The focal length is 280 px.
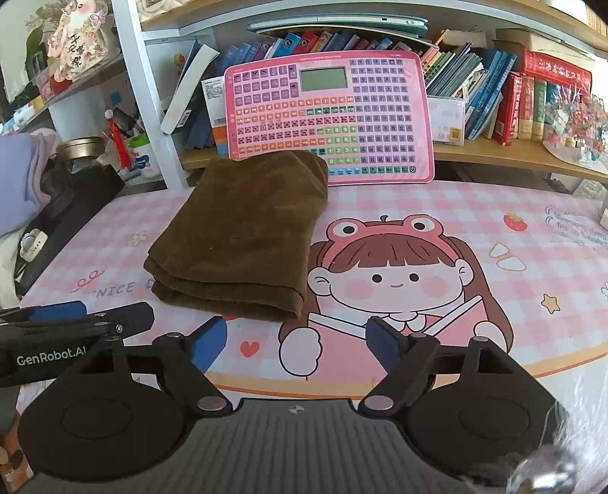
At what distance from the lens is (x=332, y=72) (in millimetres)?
362

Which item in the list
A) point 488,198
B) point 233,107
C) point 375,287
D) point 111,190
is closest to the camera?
point 375,287

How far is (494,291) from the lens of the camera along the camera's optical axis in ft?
0.731

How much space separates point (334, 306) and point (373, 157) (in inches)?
9.76

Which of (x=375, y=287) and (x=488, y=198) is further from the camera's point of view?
(x=488, y=198)

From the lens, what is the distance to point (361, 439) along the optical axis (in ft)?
0.148

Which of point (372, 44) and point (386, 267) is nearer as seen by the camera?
point (386, 267)

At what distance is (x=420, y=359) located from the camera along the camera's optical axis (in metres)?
0.073

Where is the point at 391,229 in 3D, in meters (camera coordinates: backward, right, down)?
(-0.316, 0.113, -0.027)

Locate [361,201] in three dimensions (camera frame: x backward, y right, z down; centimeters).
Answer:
(-37.1, 9.1, -7.0)

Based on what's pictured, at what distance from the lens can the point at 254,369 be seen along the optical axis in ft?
0.686

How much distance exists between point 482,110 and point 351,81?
0.815 ft

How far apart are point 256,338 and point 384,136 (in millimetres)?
327

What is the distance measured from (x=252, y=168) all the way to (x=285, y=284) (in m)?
0.190

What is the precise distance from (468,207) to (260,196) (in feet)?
0.898

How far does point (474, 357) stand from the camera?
0.230 feet

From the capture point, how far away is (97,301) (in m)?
0.292

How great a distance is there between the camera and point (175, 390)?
6.0 centimetres

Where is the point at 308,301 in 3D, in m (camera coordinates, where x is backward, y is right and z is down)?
(-0.255, 0.013, 0.044)

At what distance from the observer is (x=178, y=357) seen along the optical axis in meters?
0.076

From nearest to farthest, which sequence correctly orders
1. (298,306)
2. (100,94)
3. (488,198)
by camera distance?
1. (298,306)
2. (488,198)
3. (100,94)

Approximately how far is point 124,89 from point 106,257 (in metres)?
0.649
